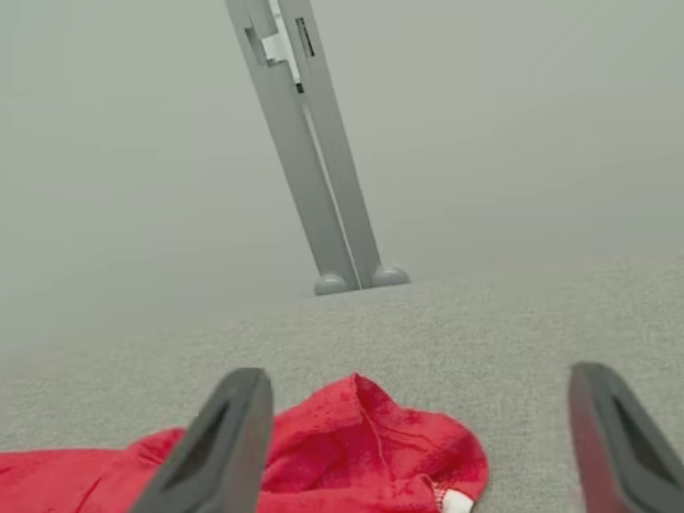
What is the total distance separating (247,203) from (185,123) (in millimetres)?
103

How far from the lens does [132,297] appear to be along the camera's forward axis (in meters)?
0.915

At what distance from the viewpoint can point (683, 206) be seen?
27.95 inches

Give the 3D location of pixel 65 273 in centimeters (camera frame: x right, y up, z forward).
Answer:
(-32.8, -2.2, 92.0)

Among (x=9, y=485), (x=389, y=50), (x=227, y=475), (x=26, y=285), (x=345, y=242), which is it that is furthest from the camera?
(x=26, y=285)

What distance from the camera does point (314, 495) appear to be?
0.865ft

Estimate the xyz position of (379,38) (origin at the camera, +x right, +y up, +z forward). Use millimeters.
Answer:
(37, 201, 715)

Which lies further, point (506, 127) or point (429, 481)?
point (506, 127)

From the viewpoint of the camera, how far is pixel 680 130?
2.236 feet

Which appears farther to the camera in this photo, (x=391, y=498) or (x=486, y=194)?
(x=486, y=194)

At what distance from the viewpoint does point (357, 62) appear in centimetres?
73.0

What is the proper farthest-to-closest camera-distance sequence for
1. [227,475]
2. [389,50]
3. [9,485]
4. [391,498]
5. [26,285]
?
[26,285], [389,50], [9,485], [391,498], [227,475]

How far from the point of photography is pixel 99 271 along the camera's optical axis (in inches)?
35.78

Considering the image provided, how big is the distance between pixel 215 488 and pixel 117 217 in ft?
2.696

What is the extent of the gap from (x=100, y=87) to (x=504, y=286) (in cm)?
53.8

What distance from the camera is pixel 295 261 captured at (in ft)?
2.760

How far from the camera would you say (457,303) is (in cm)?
42.8

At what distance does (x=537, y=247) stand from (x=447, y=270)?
0.100 m

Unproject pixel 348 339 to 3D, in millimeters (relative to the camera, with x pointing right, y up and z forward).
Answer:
(5, -48, 421)

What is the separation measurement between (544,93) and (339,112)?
7.80 inches

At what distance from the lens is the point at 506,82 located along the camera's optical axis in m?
0.703

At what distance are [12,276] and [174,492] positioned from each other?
36.92 inches

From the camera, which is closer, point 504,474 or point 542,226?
point 504,474
